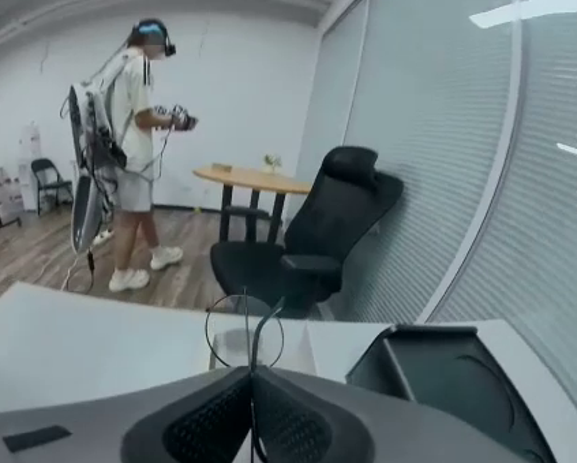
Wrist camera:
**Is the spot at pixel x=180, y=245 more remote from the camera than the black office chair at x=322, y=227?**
yep

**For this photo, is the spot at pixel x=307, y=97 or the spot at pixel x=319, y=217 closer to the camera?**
the spot at pixel x=319, y=217

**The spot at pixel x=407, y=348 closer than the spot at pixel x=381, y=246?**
yep

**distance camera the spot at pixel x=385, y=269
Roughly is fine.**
933 millimeters

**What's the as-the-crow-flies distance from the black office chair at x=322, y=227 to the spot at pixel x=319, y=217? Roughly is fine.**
64 millimeters

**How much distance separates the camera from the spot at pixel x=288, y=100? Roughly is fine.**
2344 millimeters

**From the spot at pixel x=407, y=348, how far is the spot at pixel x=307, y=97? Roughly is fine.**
2775 millimeters

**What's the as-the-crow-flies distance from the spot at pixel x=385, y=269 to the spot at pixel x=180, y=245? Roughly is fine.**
1856 millimeters

